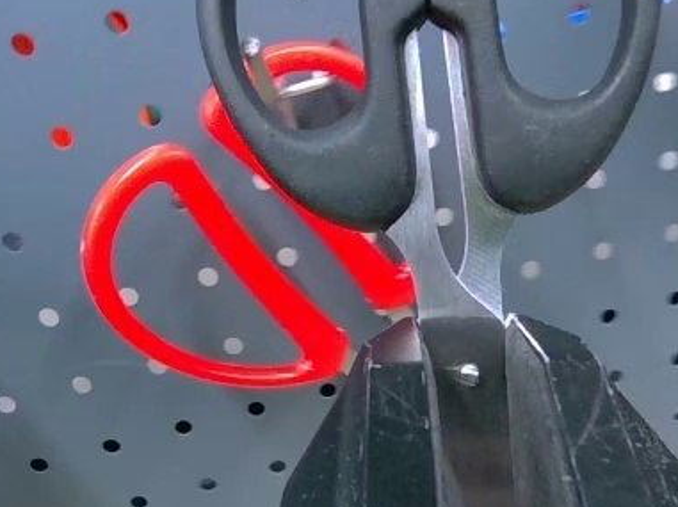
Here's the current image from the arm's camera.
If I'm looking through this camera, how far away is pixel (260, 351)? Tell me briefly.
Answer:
8.6 inches or so.
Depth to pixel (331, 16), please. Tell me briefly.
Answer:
Looks like 7.4 inches.
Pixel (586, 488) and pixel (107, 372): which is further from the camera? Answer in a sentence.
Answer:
My answer is pixel (107, 372).
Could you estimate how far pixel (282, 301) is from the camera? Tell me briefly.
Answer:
About 7.6 inches.
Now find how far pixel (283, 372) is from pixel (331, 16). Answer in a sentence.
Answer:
I'd say 3.8 inches.
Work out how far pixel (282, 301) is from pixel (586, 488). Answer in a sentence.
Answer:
It comes to 5.3 inches.
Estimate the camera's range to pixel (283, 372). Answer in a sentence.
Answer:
That's 7.7 inches.
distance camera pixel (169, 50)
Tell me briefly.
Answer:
7.5 inches.
